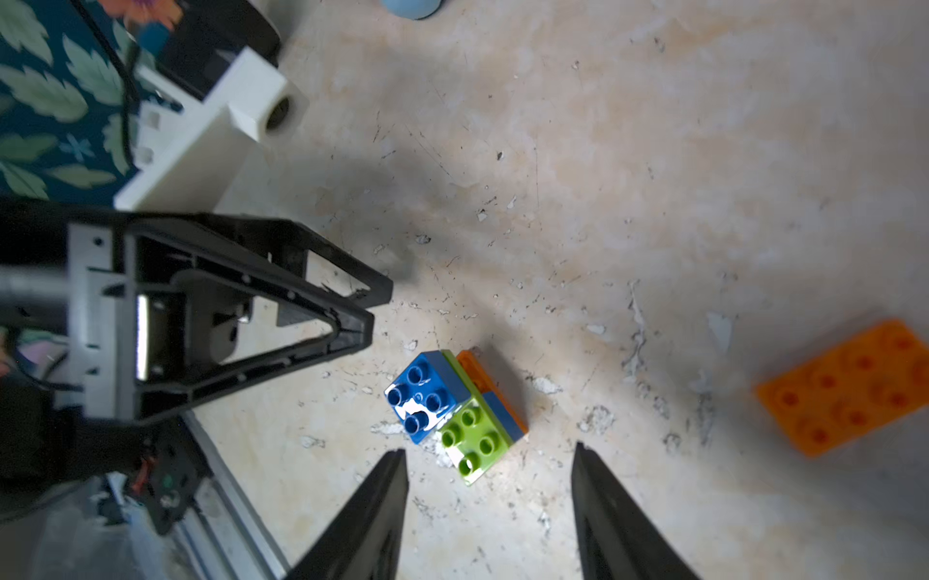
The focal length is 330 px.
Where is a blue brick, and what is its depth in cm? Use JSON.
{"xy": [427, 393], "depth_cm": 16.3}
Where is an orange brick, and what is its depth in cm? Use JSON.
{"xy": [859, 385], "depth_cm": 14.0}
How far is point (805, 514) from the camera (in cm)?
14.7
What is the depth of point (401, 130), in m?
0.287
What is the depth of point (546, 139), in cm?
22.9
